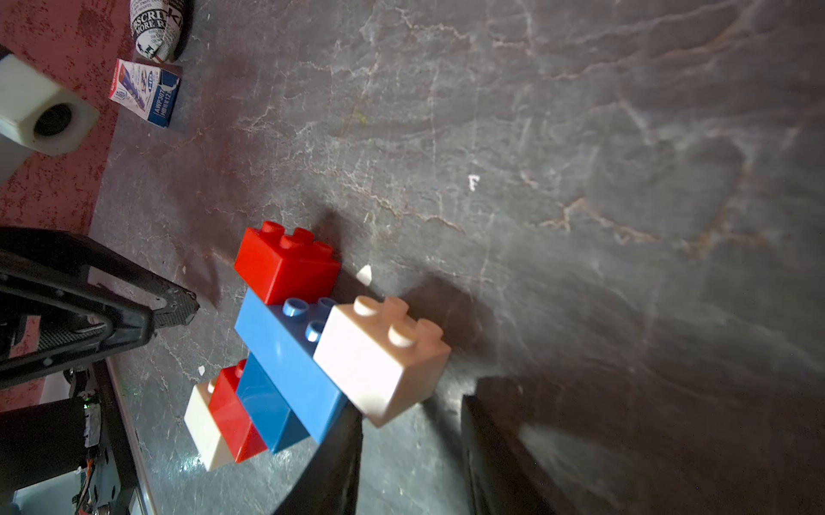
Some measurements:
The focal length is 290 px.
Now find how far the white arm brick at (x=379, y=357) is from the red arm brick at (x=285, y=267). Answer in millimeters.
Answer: 55 mm
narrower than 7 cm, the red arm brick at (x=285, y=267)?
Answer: Yes
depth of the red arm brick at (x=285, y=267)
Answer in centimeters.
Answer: 11.3 cm
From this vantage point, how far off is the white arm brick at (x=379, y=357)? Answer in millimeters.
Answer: 81 mm
